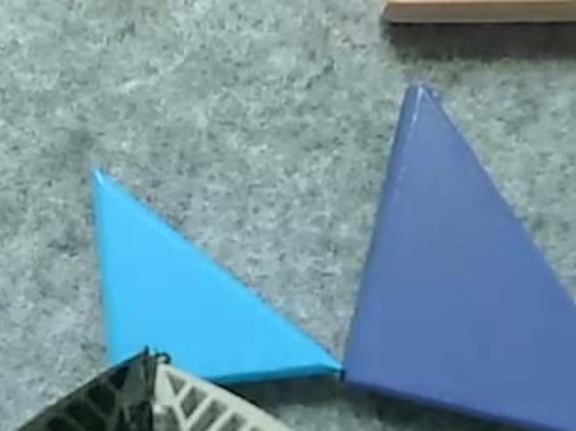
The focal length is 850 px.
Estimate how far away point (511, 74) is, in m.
0.134
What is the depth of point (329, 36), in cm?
13.6
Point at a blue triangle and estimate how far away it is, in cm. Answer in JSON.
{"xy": [468, 325], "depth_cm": 12.2}
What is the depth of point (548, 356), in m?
0.121
